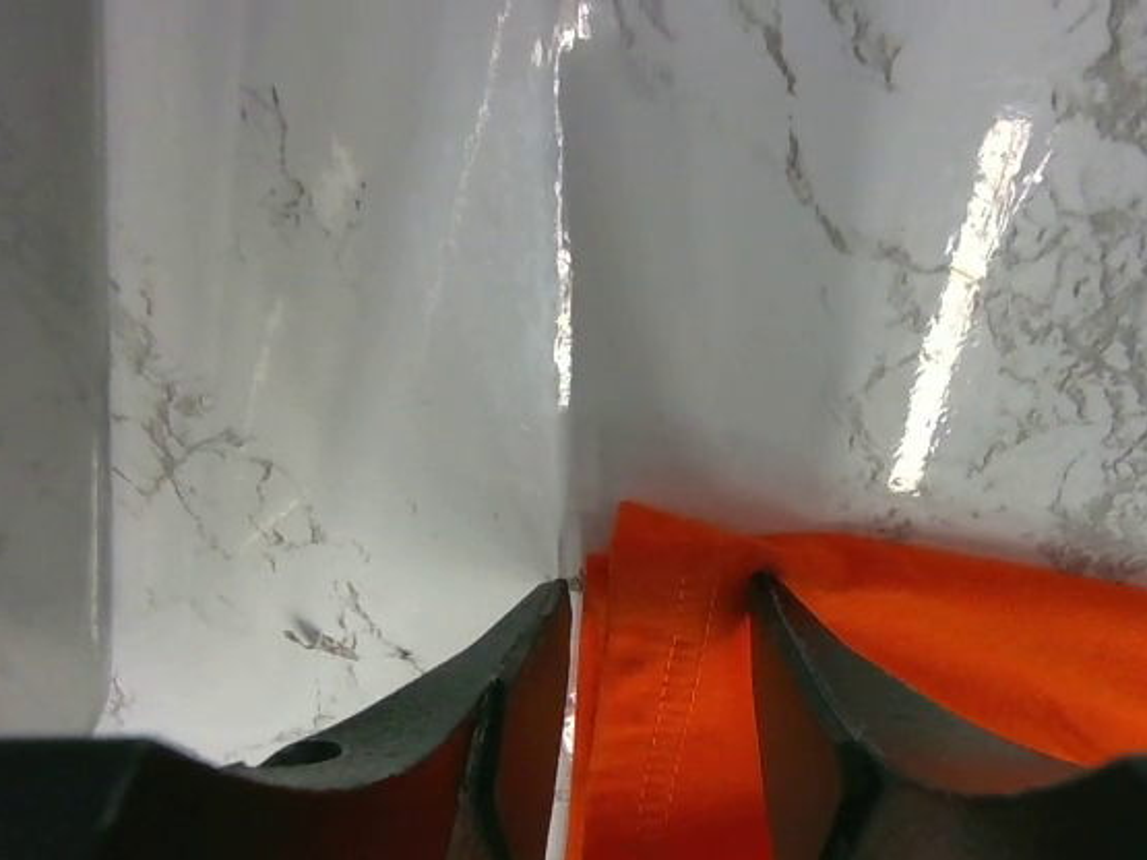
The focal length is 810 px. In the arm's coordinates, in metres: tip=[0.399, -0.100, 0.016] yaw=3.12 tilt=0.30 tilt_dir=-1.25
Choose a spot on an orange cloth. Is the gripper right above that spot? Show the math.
Orange cloth: pixel (1088, 670)
Going straight down, the gripper lands at: (655, 600)
Gap right in the picture ≈ 0.081 m
Gap up in the picture ≈ -0.012 m
Picture right, in the arm's axes = (cos(yaw), sin(yaw)) = (cos(3.12), sin(3.12)) = (-1.000, 0.022)
Picture up, in the arm's axes = (-sin(yaw), cos(yaw)) = (-0.022, -1.000)
Move = gap right * picture right + gap up * picture up = 0.081 * (-1.000, 0.022) + (-0.012) * (-0.022, -1.000) = (-0.081, 0.014) m
New position = tip + move = (0.399, -0.100) + (-0.081, 0.014) = (0.318, -0.086) m
Length of the move = sqrt((-0.081)^2 + 0.014^2) = 0.082 m
Lined up (within 0.02 m)? 0.082 >= 0.02, so no
